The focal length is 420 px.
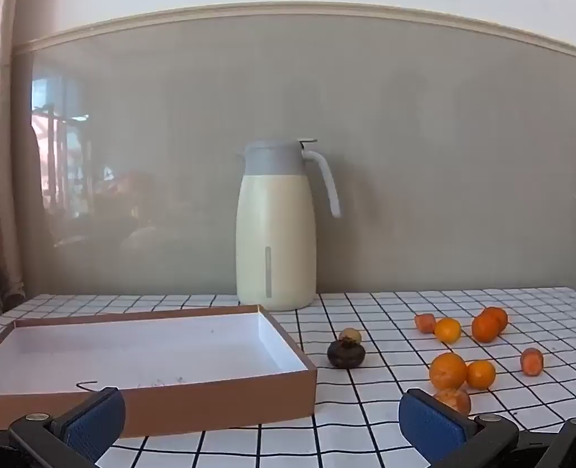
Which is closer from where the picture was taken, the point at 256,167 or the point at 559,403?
the point at 559,403

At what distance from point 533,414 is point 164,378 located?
38.4 centimetres

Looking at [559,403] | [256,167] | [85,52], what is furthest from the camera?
[85,52]

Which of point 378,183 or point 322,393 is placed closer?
point 322,393

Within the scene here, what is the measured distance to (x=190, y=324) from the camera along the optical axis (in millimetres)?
521

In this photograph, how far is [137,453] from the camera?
0.284 meters

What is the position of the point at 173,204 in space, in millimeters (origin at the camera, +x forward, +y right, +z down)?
(794, -221, -60)

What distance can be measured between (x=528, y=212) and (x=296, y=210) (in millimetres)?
533

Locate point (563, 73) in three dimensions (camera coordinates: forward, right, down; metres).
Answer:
(0.787, 0.650, -0.404)

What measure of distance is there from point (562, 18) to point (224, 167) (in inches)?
36.46

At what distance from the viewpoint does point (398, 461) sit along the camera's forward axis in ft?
0.923

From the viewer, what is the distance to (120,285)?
80.4cm

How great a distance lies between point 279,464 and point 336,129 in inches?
25.11

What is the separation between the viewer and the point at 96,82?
2.509ft

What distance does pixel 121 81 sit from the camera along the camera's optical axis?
767mm

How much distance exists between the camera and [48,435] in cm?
7.3

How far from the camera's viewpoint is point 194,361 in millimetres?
463

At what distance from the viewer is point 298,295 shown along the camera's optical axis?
674mm

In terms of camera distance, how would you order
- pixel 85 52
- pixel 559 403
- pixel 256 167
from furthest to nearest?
pixel 85 52, pixel 256 167, pixel 559 403

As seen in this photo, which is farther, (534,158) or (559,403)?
(534,158)

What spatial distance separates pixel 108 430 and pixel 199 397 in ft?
0.743

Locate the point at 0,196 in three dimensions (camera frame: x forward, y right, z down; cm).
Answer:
(72.8, -59.6, -9.9)

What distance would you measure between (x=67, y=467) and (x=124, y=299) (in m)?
0.733
